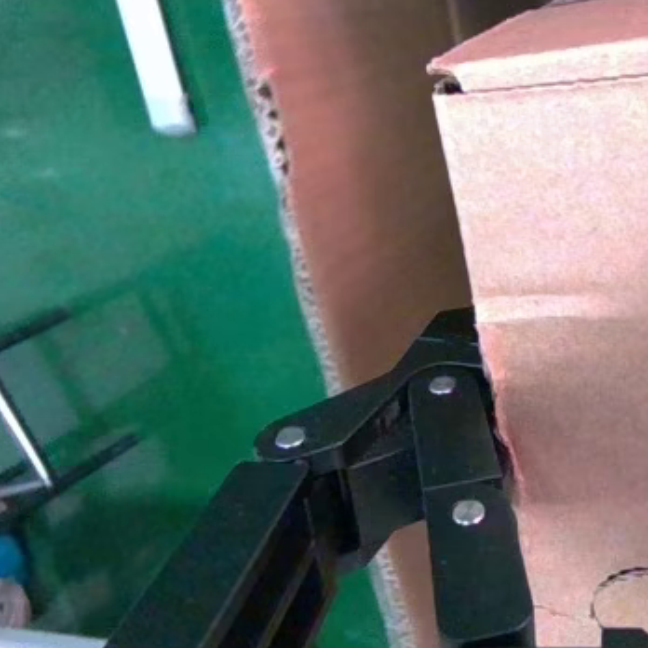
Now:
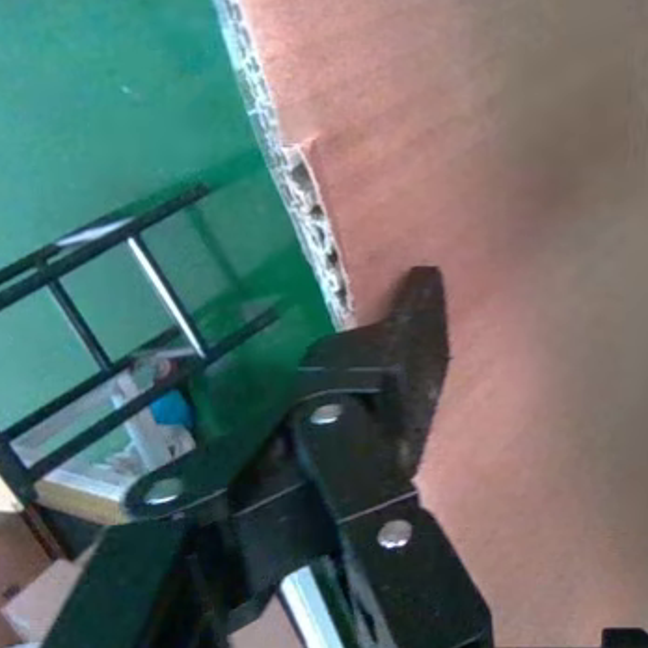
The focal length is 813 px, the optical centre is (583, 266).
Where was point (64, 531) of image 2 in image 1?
out of view
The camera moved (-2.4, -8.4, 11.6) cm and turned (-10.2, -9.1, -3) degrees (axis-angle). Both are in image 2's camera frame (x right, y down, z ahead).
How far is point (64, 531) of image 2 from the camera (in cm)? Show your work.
Match in image 1: out of view, so can't triangulate
Estimated depth ≈ 136.1 cm
